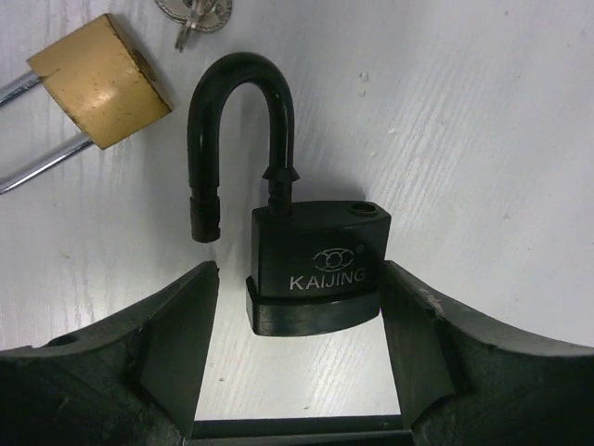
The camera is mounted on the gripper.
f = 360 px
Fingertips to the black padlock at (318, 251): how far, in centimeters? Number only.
2.0
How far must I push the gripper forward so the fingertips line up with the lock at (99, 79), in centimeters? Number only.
1.5
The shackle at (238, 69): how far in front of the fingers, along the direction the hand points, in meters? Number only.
0.023
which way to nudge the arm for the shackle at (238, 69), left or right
left
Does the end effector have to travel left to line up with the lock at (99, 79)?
Yes.
